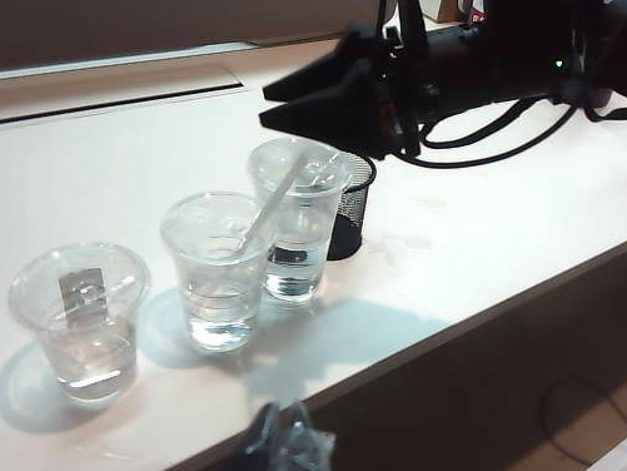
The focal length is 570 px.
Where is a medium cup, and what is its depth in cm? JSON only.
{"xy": [75, 296], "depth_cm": 42.5}
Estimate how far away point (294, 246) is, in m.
0.530
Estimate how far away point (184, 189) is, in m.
0.710
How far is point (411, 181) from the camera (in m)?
0.787
